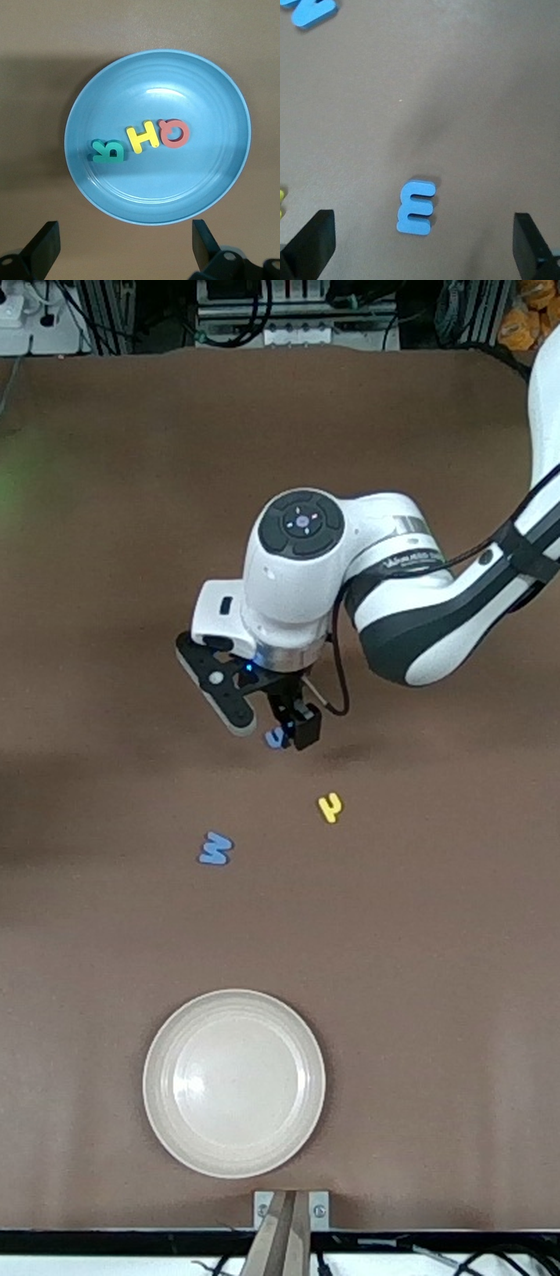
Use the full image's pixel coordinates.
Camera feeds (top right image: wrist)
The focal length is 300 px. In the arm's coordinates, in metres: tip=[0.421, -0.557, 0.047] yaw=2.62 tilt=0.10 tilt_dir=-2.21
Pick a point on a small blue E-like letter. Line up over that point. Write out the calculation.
Small blue E-like letter: at (417, 206)
Where the gripper would land: (428, 202)
Offset right in the picture ≈ -0.007 m
Offset up in the picture ≈ -0.003 m
Picture right, in the arm's axes = (cos(yaw), sin(yaw)) = (cos(2.62), sin(2.62)) = (-0.867, 0.498)
Picture up, in the arm's axes = (-sin(yaw), cos(yaw)) = (-0.498, -0.867)
Move = offset right · picture right + offset up · picture up = -0.007 · (-0.867, 0.498) + (-0.003) · (-0.498, -0.867) = (0.008, -0.001) m
New position = tip + move = (0.421, -0.557) + (0.008, -0.001) = (0.429, -0.558) m
Length of the move = √(0.008² + (-0.001)²) = 0.008 m
Already lined up (within 0.02 m)? 0.008 < 0.02, so yes
